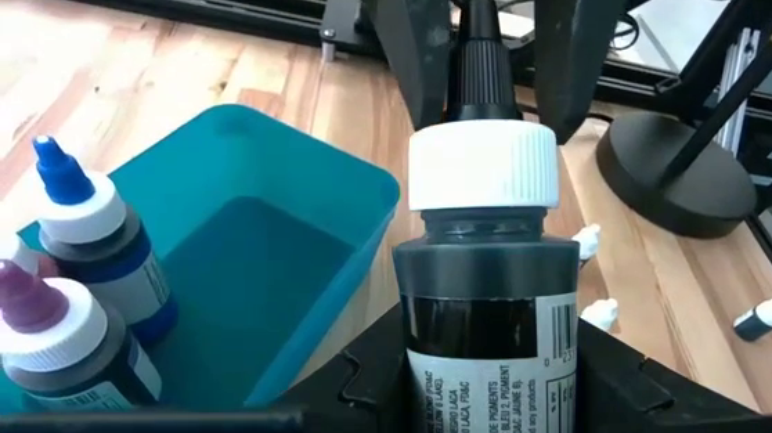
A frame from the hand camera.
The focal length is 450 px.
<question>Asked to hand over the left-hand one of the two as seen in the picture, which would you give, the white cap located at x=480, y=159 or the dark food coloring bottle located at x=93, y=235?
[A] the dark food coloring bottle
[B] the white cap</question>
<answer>[A]</answer>
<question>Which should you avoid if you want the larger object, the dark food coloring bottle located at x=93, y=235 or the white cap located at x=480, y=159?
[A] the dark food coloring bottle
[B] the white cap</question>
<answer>[B]</answer>
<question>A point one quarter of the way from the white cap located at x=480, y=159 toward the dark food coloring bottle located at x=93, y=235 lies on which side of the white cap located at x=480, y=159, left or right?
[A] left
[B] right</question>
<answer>[A]</answer>
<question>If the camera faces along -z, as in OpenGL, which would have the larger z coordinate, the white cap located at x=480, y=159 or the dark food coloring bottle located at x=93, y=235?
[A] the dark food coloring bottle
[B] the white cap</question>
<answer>[B]</answer>
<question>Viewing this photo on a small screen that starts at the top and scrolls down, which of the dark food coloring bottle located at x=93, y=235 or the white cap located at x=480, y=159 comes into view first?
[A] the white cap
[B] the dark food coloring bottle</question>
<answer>[A]</answer>
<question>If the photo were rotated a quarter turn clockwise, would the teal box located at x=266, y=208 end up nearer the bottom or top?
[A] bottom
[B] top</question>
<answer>[B]</answer>
